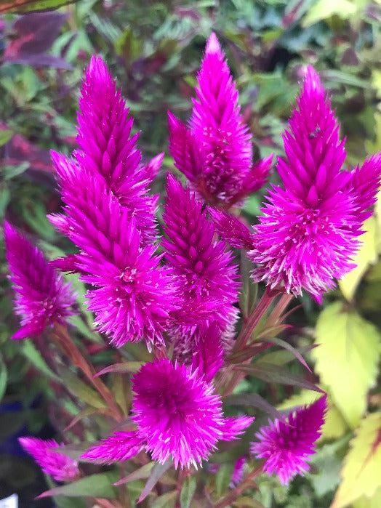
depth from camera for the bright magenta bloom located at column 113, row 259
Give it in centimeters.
24.0 centimeters or so.
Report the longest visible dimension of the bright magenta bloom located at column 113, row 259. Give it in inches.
2.8 inches, roughly.
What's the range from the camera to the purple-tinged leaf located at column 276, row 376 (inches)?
12.0 inches, roughly.
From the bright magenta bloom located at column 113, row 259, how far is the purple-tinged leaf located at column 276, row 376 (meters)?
Close to 0.102 meters.
